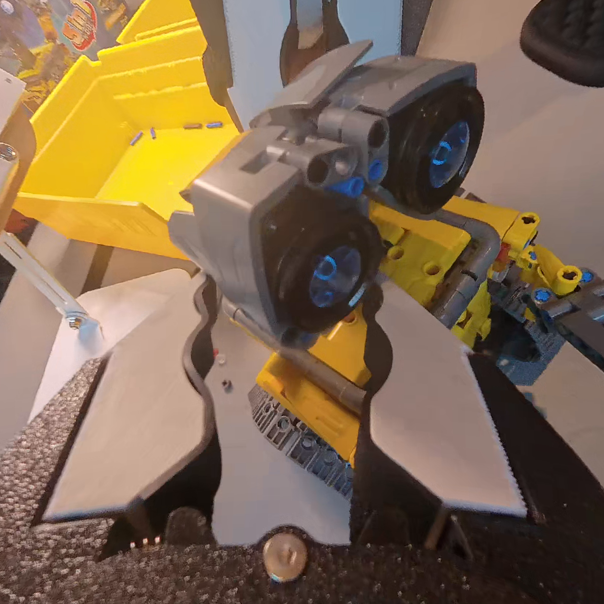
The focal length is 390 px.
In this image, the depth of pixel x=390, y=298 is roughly 11.6 centimeters.
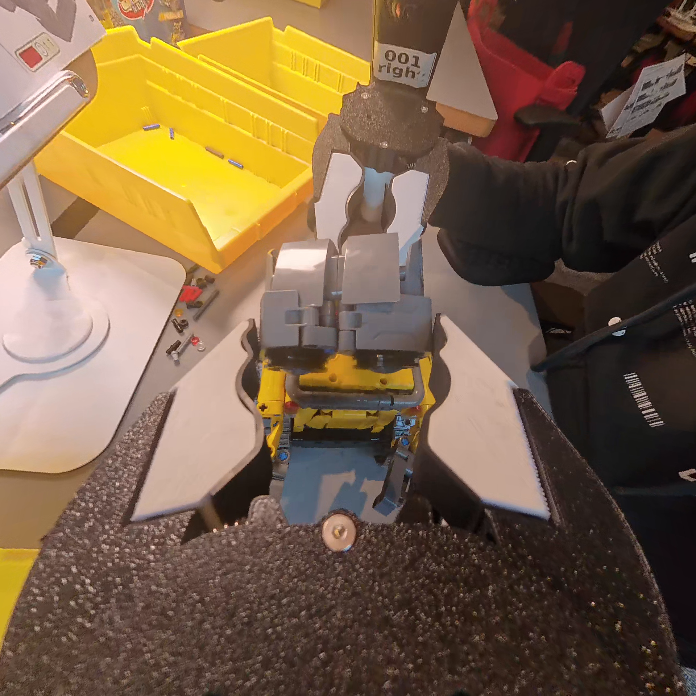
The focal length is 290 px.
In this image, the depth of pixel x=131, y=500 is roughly 6.0 centimeters.
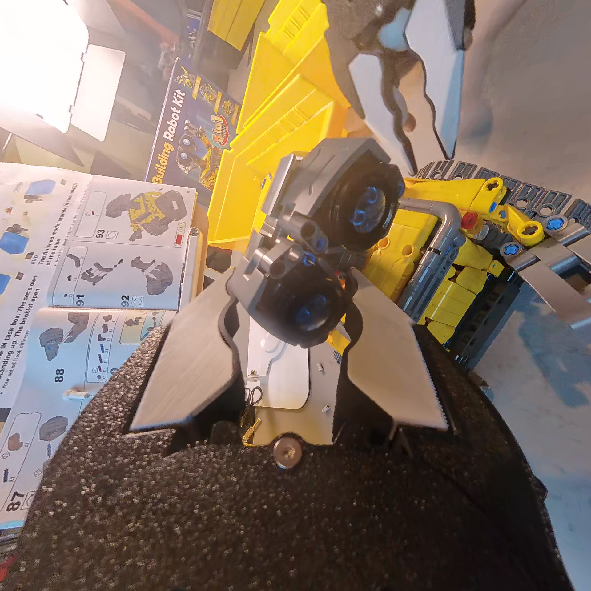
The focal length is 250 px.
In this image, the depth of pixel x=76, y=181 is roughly 31.9 centimeters.
